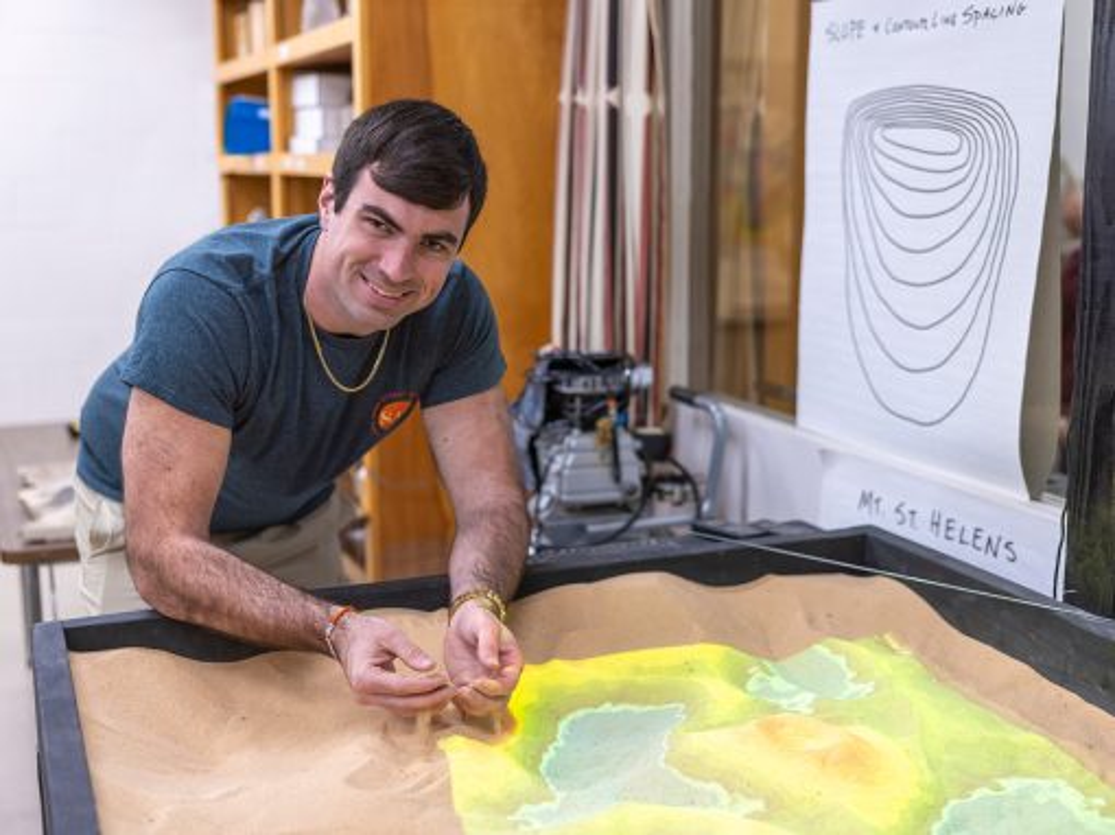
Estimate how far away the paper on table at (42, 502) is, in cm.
243.2
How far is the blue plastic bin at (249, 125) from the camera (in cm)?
416.0
